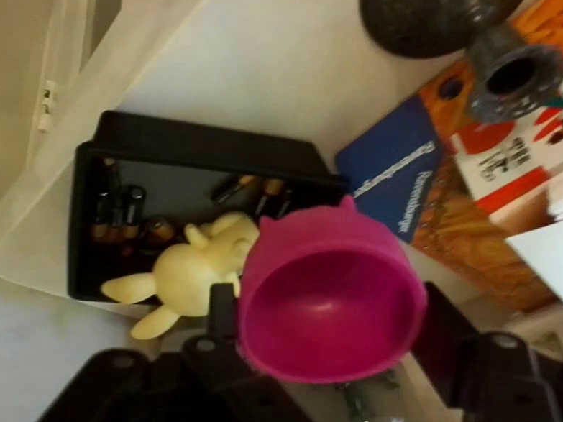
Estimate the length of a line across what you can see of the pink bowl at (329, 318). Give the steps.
Actual span ≈ 5.7 cm
Edges: (301, 210), (349, 381)
Span in the image = √((349 − 301)² + (381 − 210)²) = 178 px
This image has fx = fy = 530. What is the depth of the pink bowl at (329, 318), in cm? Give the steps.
Distance = focal length × actual span ÷ span in the image = 530 × 5.7 ÷ 178 = 17.0 cm
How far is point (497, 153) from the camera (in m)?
0.273
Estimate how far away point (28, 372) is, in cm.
45.2
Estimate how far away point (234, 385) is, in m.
0.101
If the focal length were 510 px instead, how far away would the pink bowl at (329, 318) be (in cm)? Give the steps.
Distance = focal length × actual span ÷ span in the image = 510 × 5.7 ÷ 178 = 16.3 cm
